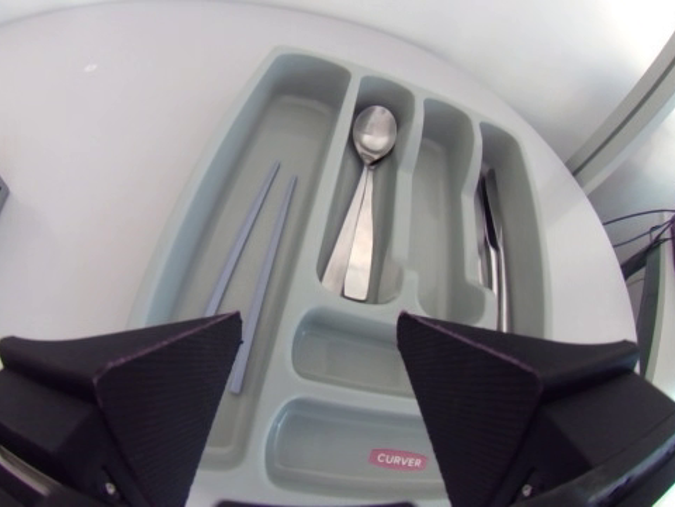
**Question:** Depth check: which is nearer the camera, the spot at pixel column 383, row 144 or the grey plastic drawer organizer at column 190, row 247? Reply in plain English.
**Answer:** The grey plastic drawer organizer at column 190, row 247, by the look of it.

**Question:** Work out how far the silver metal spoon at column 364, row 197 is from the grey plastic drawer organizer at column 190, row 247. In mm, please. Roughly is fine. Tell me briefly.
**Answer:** About 144 mm.

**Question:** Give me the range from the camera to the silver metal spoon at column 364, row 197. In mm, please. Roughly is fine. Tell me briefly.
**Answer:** Depth: 264 mm.

